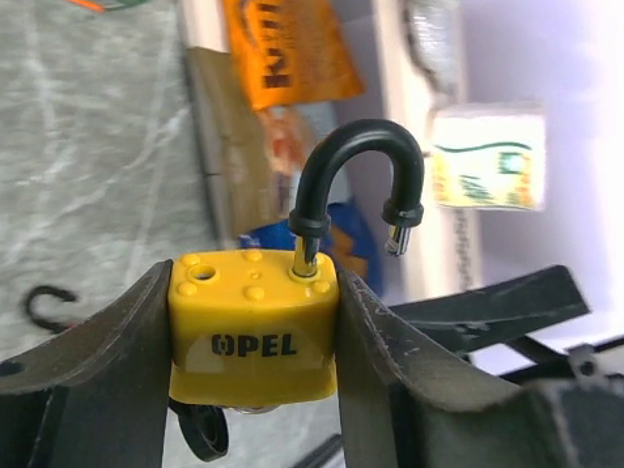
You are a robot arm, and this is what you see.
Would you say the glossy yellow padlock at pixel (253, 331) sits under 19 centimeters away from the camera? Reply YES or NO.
YES
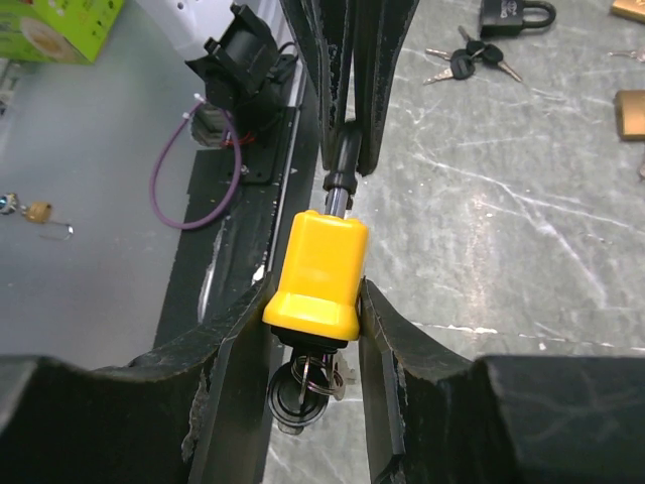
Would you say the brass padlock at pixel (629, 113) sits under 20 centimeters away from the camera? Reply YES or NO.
NO
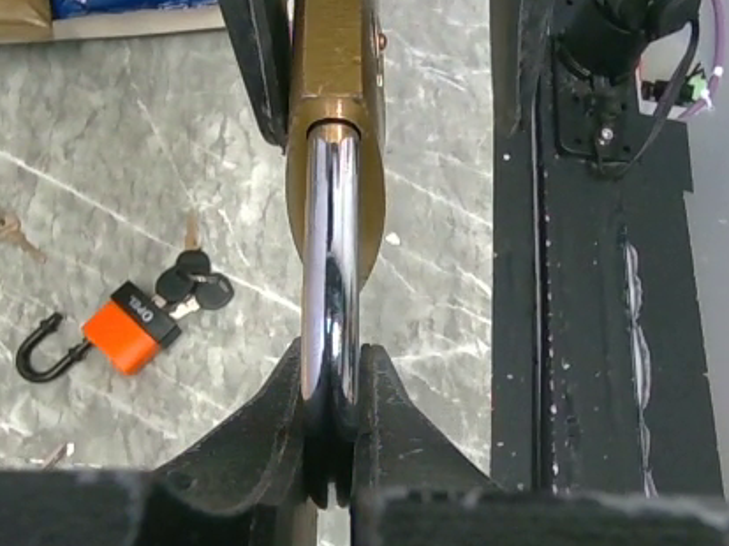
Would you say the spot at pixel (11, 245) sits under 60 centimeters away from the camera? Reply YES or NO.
YES
